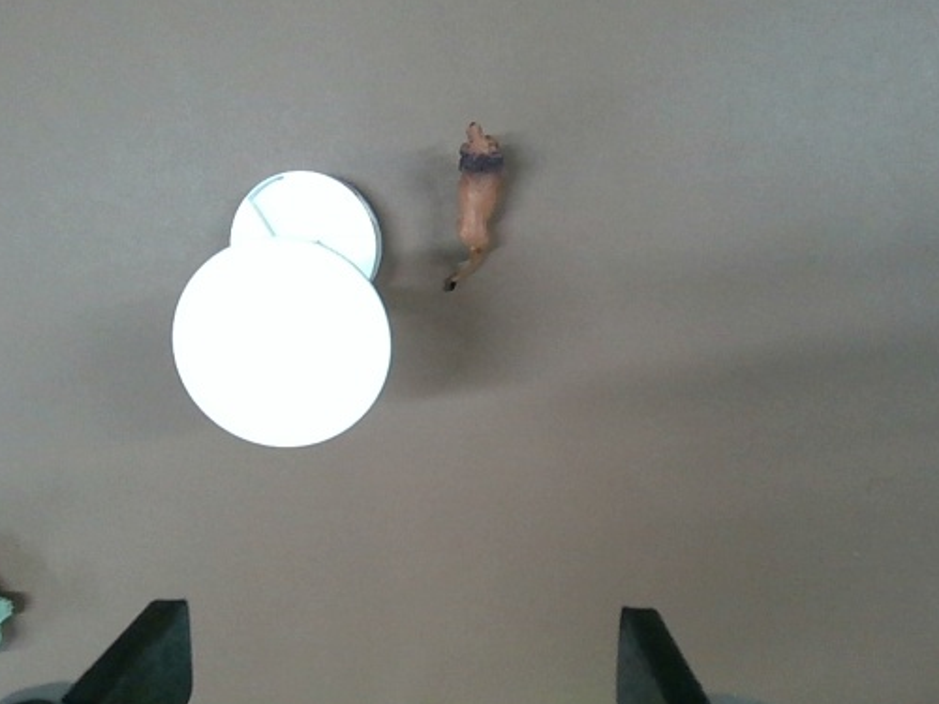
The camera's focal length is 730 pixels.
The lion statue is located 43.1 cm from the end effector's fingertips.
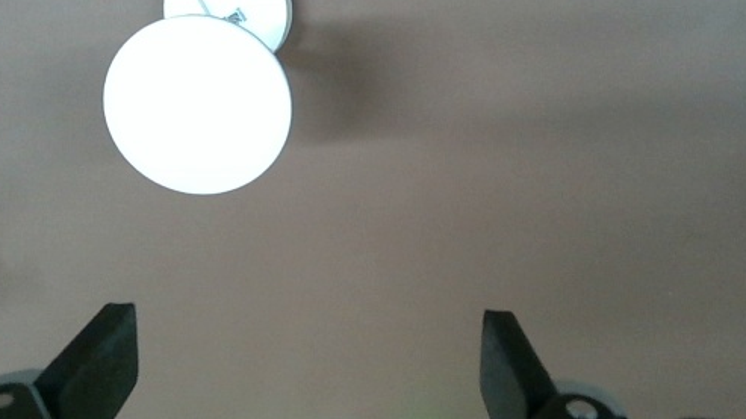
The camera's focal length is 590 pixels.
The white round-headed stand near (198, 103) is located 23.4 cm from the end effector's fingertips.
